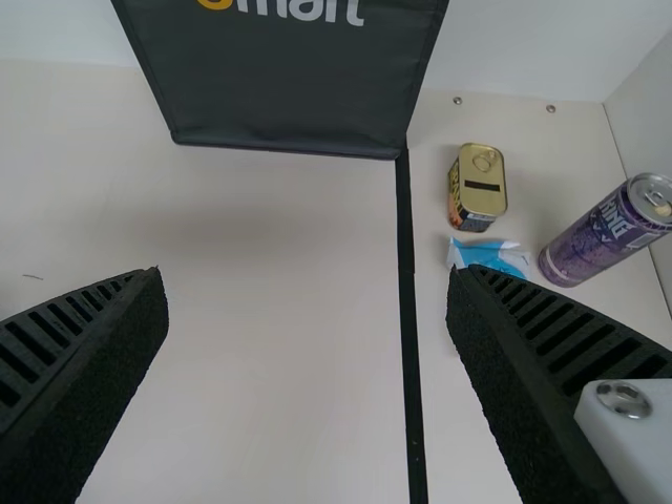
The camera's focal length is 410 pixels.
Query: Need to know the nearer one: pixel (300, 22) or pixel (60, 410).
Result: Pixel (60, 410)
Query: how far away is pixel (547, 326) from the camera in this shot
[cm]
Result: 8.6 cm
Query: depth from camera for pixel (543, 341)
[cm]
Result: 8.0 cm
